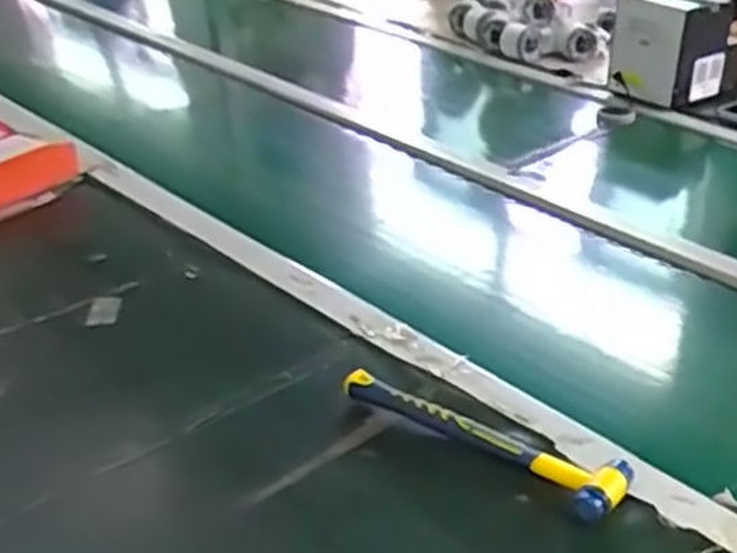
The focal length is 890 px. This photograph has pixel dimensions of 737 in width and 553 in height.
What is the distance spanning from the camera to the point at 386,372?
2.470 feet

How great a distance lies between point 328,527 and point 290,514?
30mm

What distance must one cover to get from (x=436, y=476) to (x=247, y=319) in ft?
0.957

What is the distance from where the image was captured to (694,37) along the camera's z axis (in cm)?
126.9

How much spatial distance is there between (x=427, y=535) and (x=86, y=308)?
17.11 inches

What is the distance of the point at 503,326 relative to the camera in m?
2.167

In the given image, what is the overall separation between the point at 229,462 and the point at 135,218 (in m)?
0.501

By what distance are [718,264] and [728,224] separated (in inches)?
36.58

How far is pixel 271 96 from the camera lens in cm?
158.0

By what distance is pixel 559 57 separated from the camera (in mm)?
1538

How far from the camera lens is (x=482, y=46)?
1.601m

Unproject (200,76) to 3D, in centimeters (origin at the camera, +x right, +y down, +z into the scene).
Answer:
(-26.4, -32.2, 160.8)

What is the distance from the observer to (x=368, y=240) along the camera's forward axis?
1.942 meters

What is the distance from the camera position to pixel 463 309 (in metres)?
2.153

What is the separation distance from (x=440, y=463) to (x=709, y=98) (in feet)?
3.108

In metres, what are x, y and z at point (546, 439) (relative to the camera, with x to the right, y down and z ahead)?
(0.140, 0.126, 0.666)

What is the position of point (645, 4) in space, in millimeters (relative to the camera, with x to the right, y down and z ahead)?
(392, -375, 1254)

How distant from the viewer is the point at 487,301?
2.140 meters
